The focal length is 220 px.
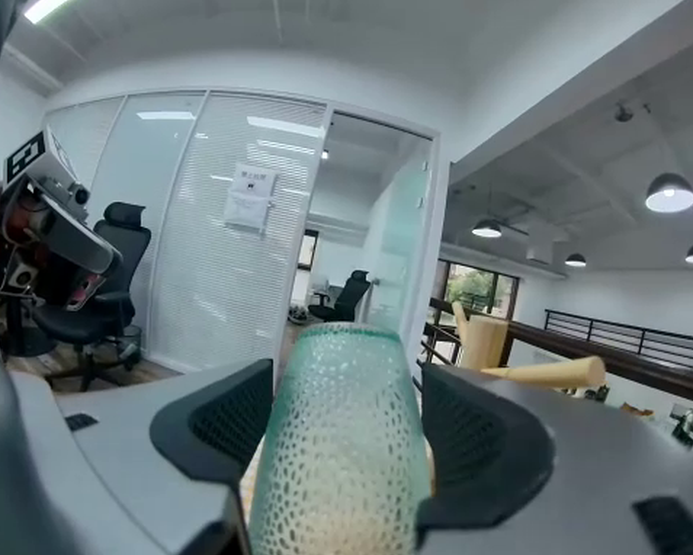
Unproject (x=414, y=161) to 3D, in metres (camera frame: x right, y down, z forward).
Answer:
(0.659, -1.105, 1.886)

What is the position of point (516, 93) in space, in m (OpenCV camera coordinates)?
(1.035, -1.091, 0.854)

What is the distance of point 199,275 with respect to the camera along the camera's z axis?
1497 millimetres

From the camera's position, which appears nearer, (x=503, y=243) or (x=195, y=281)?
(x=195, y=281)

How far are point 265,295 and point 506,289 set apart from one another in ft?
21.683

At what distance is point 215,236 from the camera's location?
148.4 cm

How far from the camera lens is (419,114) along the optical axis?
153.0 cm

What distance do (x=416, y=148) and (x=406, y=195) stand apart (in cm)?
47.1

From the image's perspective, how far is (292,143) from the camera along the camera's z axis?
1480 millimetres

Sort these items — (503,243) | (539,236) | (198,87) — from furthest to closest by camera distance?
(503,243) → (539,236) → (198,87)

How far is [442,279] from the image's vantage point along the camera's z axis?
536.5 cm

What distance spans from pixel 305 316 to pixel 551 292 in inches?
280.36

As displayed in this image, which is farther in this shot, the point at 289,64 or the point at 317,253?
the point at 317,253

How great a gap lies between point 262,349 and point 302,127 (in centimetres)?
175.4

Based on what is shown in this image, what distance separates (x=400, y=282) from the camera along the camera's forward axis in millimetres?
1833

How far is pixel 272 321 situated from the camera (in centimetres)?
158.4

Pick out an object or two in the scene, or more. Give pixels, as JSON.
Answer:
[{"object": "dimpled green glass cup", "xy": [336, 467]}]

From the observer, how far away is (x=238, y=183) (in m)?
1.463
